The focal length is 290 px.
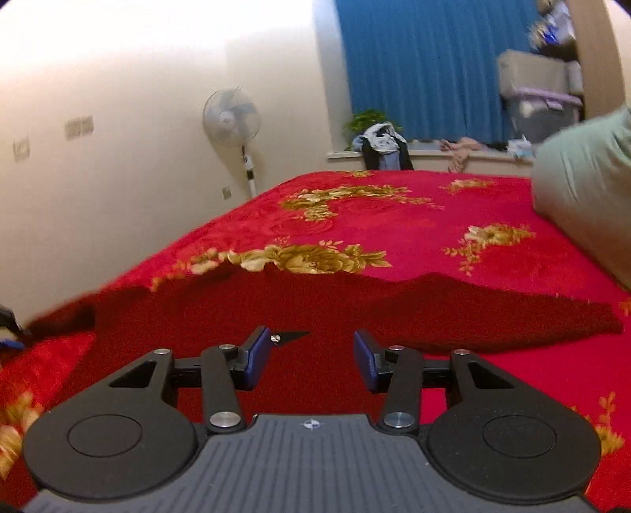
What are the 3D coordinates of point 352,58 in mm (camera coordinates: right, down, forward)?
(349, -1815, 2130)

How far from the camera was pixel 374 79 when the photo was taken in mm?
2151

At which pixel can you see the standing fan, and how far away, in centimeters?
(232, 116), 175.5 centimeters

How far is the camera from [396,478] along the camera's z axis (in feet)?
0.132

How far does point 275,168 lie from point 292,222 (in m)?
1.436

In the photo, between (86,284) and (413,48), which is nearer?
(86,284)

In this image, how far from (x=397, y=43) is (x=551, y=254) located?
7.614 ft

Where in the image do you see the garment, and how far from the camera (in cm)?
(315, 307), 43.5 cm

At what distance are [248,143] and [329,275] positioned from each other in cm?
185.7

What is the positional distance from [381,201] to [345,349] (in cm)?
70.1

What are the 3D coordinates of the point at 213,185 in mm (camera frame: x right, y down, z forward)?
(-736, -586, 2040)

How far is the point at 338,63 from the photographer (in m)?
2.031

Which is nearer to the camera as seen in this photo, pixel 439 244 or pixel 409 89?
pixel 439 244

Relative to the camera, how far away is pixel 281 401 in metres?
0.292

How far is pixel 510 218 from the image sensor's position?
71.8cm

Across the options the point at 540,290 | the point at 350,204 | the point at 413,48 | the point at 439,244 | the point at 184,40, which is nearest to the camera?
the point at 540,290

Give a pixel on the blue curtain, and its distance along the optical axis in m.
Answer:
[426,67], 1.910 m

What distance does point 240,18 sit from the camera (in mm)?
1679

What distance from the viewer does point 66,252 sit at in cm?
109.2

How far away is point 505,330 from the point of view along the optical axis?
328 mm
